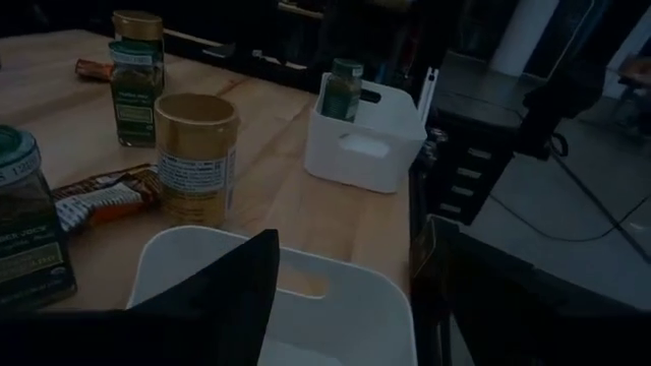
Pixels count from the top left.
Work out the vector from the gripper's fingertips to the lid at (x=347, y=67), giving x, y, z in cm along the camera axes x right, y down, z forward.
(1.7, -18.3, 34.7)
